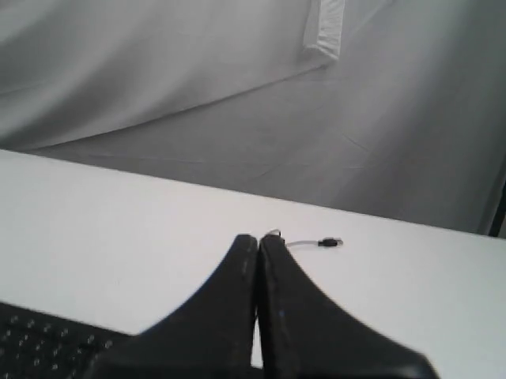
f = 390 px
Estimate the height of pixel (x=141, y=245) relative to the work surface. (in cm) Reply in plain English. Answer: It's 0.0 centimetres up.
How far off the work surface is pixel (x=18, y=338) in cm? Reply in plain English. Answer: It's 2.4 centimetres up.
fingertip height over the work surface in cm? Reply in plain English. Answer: I'd estimate 25.5 centimetres.
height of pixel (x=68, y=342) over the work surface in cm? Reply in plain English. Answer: Its height is 2.3 centimetres.
